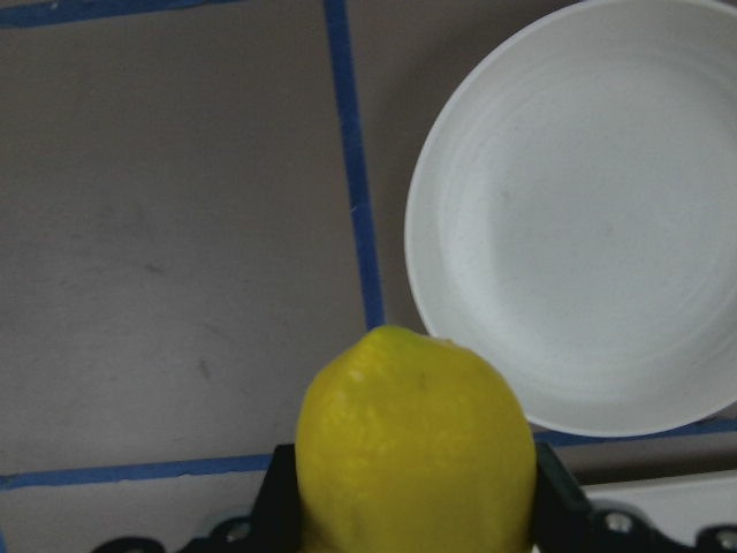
What's the depth to point (638,27)?
1) 0.354 m
2) 0.227 m
3) 0.146 m
-> 2) 0.227 m
Say the depth of point (39,517).
1) 0.037 m
2) 0.152 m
3) 0.310 m
4) 0.075 m
-> 3) 0.310 m
is the camera less than 0.3 m away from point (514,440)
1) Yes
2) No
-> 1) Yes
I'd like the distance from the camera to point (31,341).
1) 0.175 m
2) 0.283 m
-> 2) 0.283 m
